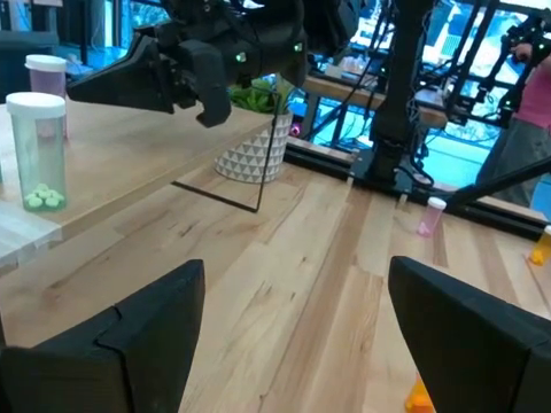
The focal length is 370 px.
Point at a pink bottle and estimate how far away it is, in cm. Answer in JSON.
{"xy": [435, 204], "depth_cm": 59.9}
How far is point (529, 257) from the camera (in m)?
0.615
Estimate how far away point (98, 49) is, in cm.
384.7
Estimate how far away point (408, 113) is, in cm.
65.3
